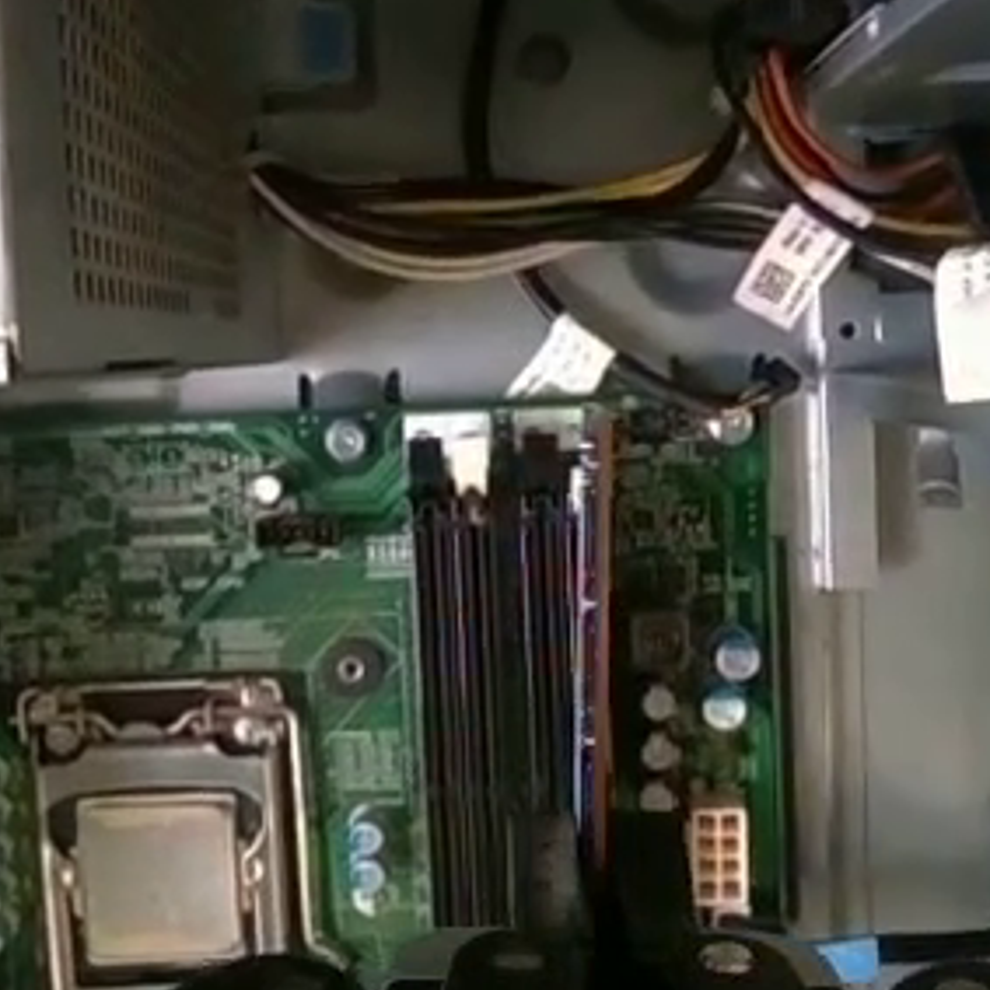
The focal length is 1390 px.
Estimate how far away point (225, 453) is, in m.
0.261
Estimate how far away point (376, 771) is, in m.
0.266
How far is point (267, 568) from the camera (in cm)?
26.2
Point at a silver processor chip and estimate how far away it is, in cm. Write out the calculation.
Position in the image: (159, 851)
Edge pixels: (152, 796), (164, 963)
Size in pixels = sqrt((164 - 152)**2 + (963 - 796)**2) = 167 px
Real size ~ 3.3 cm
Depth = focal length * real size / size in pixels = 1390 * 3.3 / 167 = 27.5 cm
